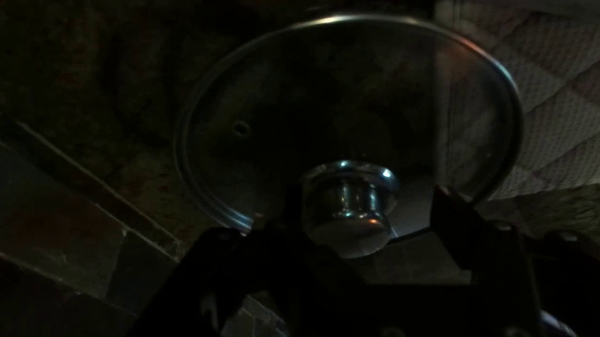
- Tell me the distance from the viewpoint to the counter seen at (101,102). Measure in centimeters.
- 17.8 centimetres
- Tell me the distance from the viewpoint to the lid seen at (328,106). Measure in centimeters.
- 18.1 centimetres
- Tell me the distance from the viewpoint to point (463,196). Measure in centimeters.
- 22.8 centimetres
